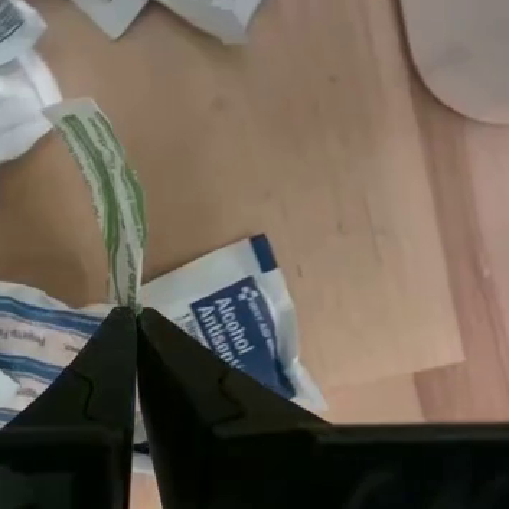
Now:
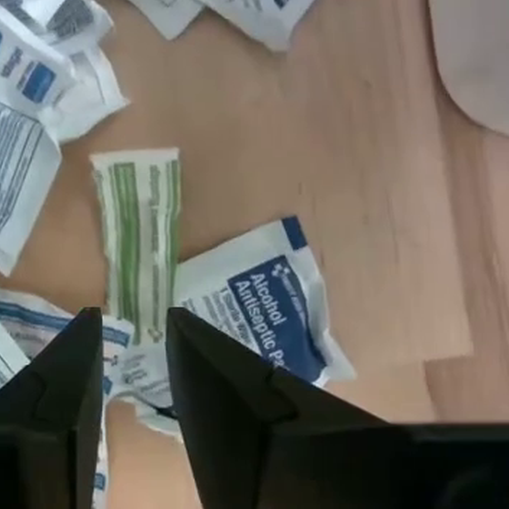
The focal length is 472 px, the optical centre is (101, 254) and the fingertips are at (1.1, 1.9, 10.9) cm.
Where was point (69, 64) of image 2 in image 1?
out of view
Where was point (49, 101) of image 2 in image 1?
out of view
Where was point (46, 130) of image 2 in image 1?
out of view
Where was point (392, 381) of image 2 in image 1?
[379, 397]
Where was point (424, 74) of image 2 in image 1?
[396, 61]
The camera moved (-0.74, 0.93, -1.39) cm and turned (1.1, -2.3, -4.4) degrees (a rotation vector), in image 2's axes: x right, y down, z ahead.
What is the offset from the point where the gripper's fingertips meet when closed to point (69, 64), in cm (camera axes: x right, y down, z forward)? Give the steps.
Same point in image 1: out of view, so can't triangulate
Depth ~ 11.3 cm
Right of the camera = (x - centre x) * depth / focal length = (69 - 101) * 11.3 / 472 = -0.8 cm
Down from the camera = (y - centre y) * depth / focal length = (64 - 254) * 11.3 / 472 = -4.5 cm
Offset = (right, down, depth) - fingertips = (-0.8, -4.5, 11.3) - (1.1, 1.9, 10.9) = (-1.9, -6.4, 0.4) cm
Would the fingertips close on that exact spot? no
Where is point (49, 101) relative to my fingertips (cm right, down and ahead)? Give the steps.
Same point in image 1: out of view, so can't triangulate
Depth ~ 11.6 cm
Right of the camera = (x - centre x) * depth / focal length = (49 - 101) * 11.6 / 472 = -1.3 cm
Down from the camera = (y - centre y) * depth / focal length = (101 - 254) * 11.6 / 472 = -3.8 cm
Offset = (right, down, depth) - fingertips = (-1.3, -3.8, 11.6) - (1.1, 1.9, 10.9) = (-2.4, -5.7, 0.7) cm
Would the fingertips close on that exact spot? no
